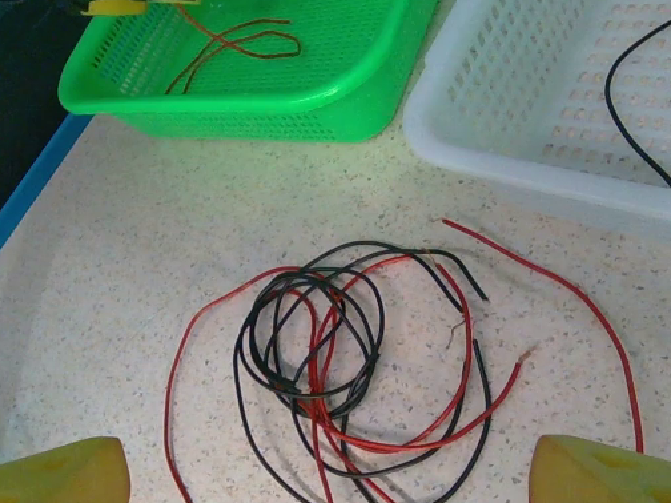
- Find the depth of the point at 129,41.
A) 405 mm
B) 570 mm
- B)
- Find the depth of the point at 603,109.
A) 353 mm
B) 1416 mm
C) 707 mm
- A)
- Find the depth of the point at 310,217.
A) 428 mm
B) 255 mm
- A)
- Find the depth of the point at 169,418.
A) 396 mm
B) 1340 mm
C) 728 mm
- A)
- Find the depth of the point at 201,465.
A) 1454 mm
B) 729 mm
C) 183 mm
D) 366 mm
- D)
